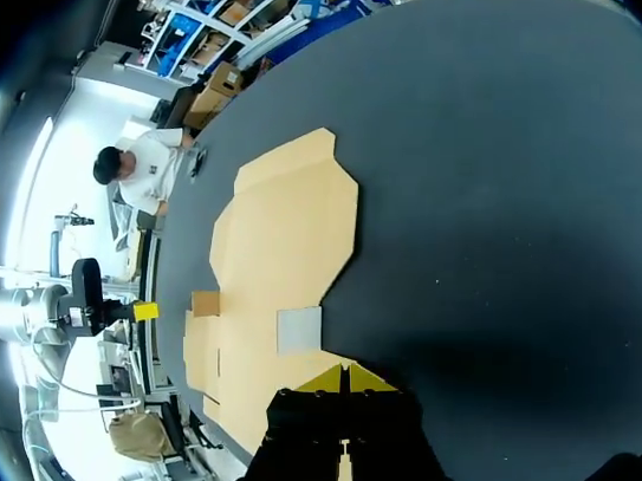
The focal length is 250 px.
The camera sees pixel (316,251) at a depth of 22.1 centimetres.
Relative to the camera, pixel (241,99) sits at a depth of 47.5 centimetres.
Looking through the camera, pixel (439,77) is about 17.5 centimetres away.
Pixel (410,176) is at a depth of 17.7 centimetres.
